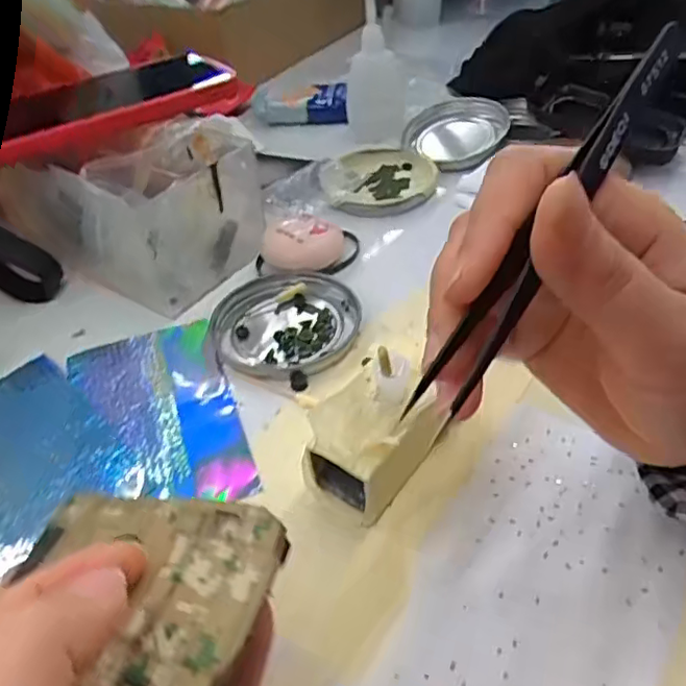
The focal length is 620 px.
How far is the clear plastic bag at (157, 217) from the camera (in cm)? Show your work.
Edge pixels: (22, 217), (264, 217)
Real size ~ 14.5 cm
Size in pixels = 264 - 22 = 242 px
Depth = focal length * real size / size in pixels = 620 * 14.5 / 242 = 37.1 cm
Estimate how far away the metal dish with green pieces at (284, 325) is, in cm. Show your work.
Edge pixels: (209, 326), (360, 326)
Real size ~ 8.2 cm
Size in pixels = 360 - 209 = 151 px
Depth = focal length * real size / size in pixels = 620 * 8.2 / 151 = 33.7 cm
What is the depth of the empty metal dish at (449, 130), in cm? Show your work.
Edge pixels: (402, 134), (507, 134)
Real size ~ 7.9 cm
Size in pixels = 507 - 402 = 105 px
Depth = focal length * real size / size in pixels = 620 * 7.9 / 105 = 46.6 cm
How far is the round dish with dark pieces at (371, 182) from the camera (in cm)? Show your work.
Edge pixels: (318, 177), (438, 177)
Real size ~ 8.5 cm
Size in pixels = 438 - 318 = 120 px
Depth = focal length * real size / size in pixels = 620 * 8.5 / 120 = 43.9 cm
